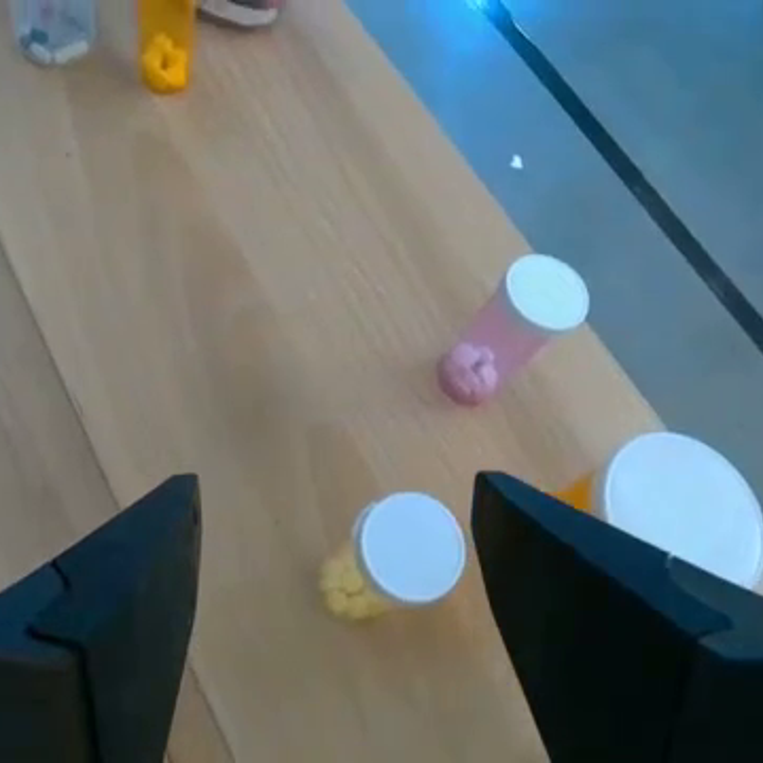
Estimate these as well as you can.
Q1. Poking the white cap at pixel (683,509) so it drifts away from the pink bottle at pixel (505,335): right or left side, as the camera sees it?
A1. Left.

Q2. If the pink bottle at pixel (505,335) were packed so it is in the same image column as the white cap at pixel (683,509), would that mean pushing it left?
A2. No.

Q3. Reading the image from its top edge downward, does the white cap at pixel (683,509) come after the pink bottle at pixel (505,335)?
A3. Yes.

